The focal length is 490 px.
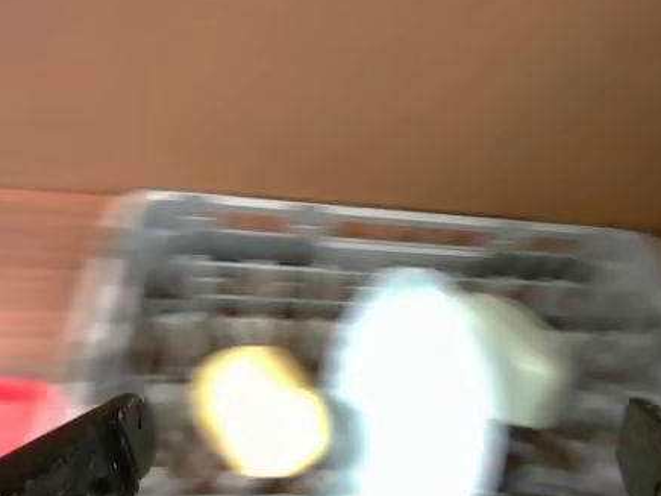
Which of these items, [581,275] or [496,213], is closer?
[581,275]

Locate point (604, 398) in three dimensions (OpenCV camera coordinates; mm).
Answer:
(246, 135, 420)

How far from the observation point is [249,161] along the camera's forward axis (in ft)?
1.64

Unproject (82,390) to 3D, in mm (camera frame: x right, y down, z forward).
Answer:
(-161, 93, 341)

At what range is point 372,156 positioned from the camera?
49.5 centimetres

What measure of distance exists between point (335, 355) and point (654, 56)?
381mm

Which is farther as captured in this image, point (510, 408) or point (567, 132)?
point (567, 132)

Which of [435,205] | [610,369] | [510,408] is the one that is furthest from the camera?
[435,205]

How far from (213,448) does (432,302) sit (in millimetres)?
208

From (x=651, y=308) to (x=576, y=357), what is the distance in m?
0.08

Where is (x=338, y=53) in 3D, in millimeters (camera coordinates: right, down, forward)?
(8, -159, 401)

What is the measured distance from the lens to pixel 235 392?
333 millimetres

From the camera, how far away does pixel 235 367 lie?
0.35 meters

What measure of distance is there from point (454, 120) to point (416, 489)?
32.1 cm

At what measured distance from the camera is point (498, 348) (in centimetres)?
34.9

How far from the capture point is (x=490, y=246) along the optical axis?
1.505ft

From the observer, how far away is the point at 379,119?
45.5 centimetres

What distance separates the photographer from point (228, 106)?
1.461 ft

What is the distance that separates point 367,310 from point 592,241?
0.25 meters

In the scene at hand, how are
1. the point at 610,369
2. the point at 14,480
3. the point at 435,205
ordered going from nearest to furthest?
the point at 14,480 → the point at 610,369 → the point at 435,205

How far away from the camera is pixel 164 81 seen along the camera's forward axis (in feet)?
1.39

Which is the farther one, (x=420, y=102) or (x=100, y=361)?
(x=420, y=102)

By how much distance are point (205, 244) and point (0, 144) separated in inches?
8.40
